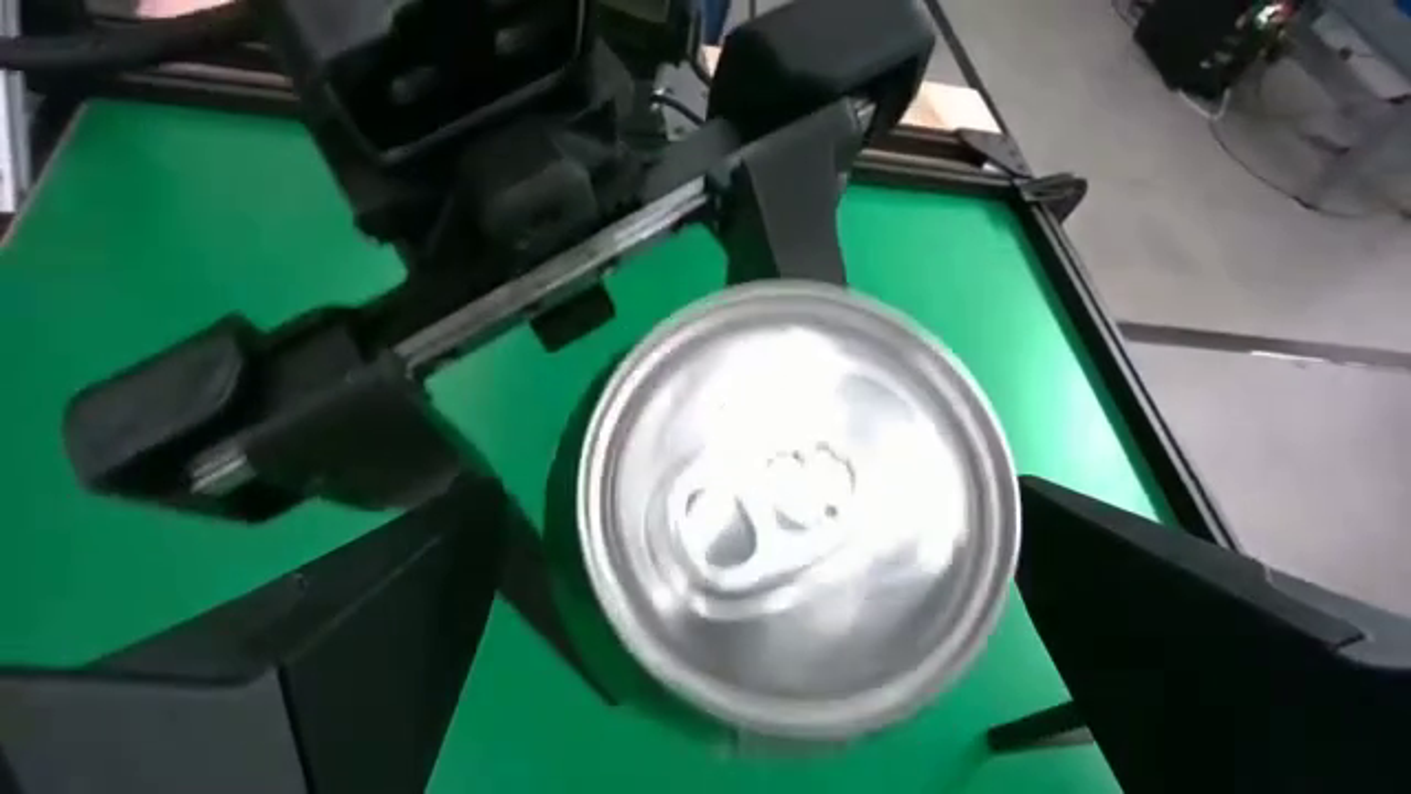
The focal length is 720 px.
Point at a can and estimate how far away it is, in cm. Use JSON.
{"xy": [796, 499], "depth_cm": 9.3}
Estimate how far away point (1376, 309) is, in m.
2.28
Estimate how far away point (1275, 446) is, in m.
1.81
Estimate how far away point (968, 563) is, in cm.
9.4
